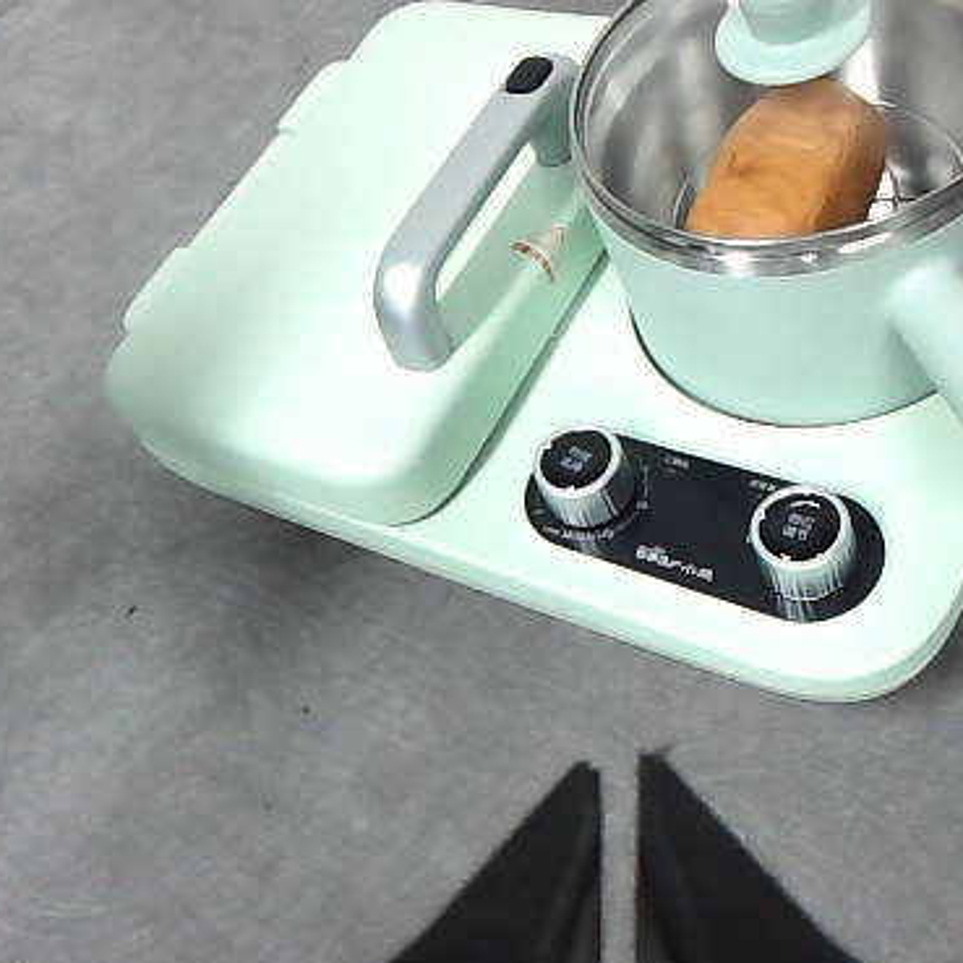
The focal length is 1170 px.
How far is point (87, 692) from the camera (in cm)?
50.8
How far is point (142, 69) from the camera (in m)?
0.766
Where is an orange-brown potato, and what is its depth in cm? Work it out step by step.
Position in the image: (797, 163)
Opposite edges: (716, 159), (883, 159)
Size in pixels = 883 - 716 = 167 px
Physical size ~ 5.6 cm
Depth = focal length * physical size / size in pixels = 1170 * 5.6 / 167 = 39.2 cm
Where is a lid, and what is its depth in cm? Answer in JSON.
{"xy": [914, 11], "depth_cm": 39.1}
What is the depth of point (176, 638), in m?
0.513
